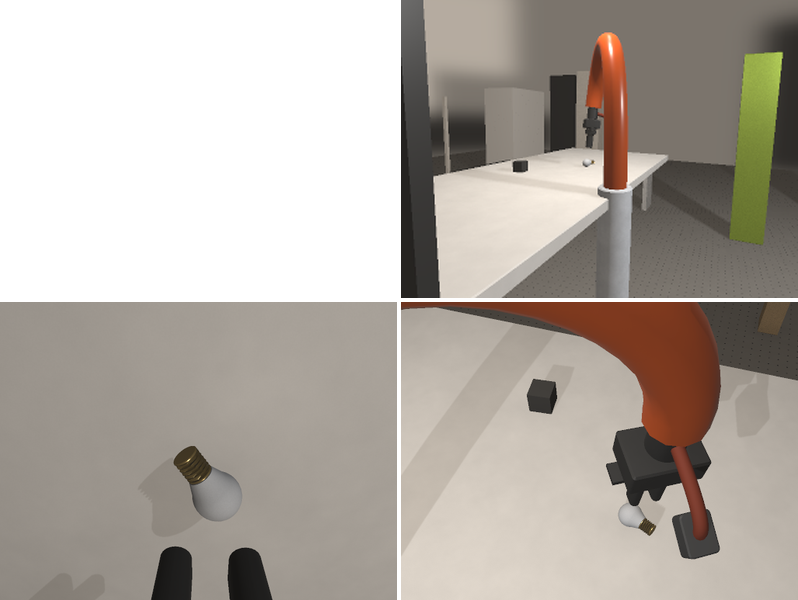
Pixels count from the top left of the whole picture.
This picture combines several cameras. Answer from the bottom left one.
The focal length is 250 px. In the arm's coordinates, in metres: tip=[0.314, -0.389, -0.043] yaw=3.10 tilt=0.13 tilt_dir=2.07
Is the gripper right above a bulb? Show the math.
Bulb: pixel (209, 486)
Spot straight below the gripper: (203, 494)
Error right in the image: about 0.004 m
Error up in the image: about 0.006 m
Image right, in the arm's axes = (cos(yaw), sin(yaw)) = (cos(3.10), sin(3.10)) = (-0.999, 0.042)
Image up, in the arm's axes = (-sin(yaw), cos(yaw)) = (-0.042, -0.999)
Move = error right * image right + error up * image up = 0.004 * (-0.999, 0.042) + 0.006 * (-0.042, -0.999) = (-0.004, -0.006) m
Target = tip + move = (0.314, -0.389) + (-0.004, -0.006) = (0.310, -0.395) m
Distance to move = sqrt((-0.004)^2 + (-0.006)^2) = 0.007 m
Lined up (within 0.02 m)? 0.007 < 0.02, so yes
